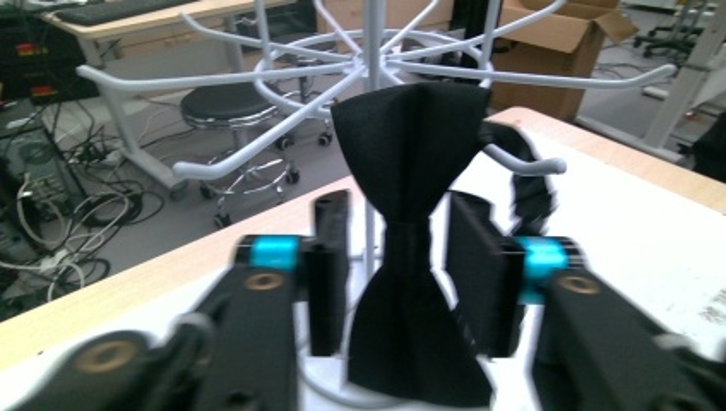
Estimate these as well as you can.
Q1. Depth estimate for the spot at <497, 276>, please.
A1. 7.9 centimetres

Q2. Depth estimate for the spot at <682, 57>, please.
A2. 281.3 centimetres

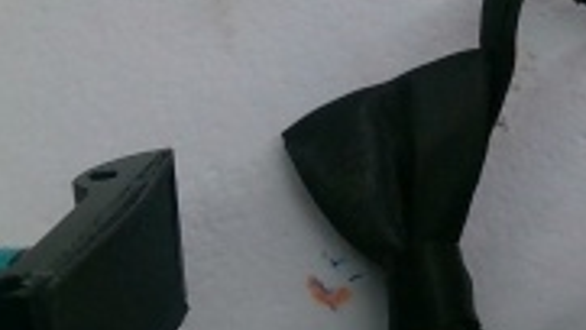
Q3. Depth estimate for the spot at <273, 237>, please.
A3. 15.0 centimetres

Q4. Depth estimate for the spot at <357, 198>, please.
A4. 14.0 centimetres

